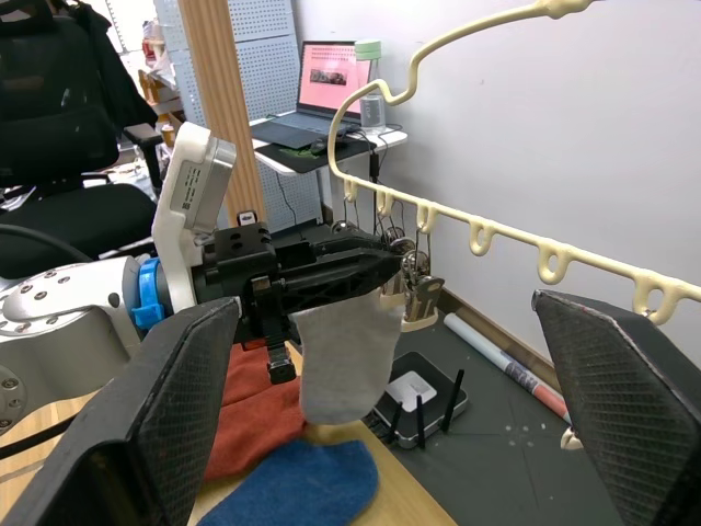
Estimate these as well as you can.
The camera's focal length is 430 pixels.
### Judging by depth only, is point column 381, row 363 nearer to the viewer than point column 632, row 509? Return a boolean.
false

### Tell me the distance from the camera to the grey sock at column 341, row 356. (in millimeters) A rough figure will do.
306 millimeters

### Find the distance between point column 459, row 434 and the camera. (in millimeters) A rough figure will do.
1026 millimeters

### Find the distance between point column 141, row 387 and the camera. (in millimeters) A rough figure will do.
65 millimeters

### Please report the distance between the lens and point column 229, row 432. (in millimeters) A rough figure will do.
396 millimeters

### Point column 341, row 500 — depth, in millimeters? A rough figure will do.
352 millimeters

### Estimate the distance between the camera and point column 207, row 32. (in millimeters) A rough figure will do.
451 millimeters

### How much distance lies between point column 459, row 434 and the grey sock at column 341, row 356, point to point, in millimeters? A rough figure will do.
844 millimeters

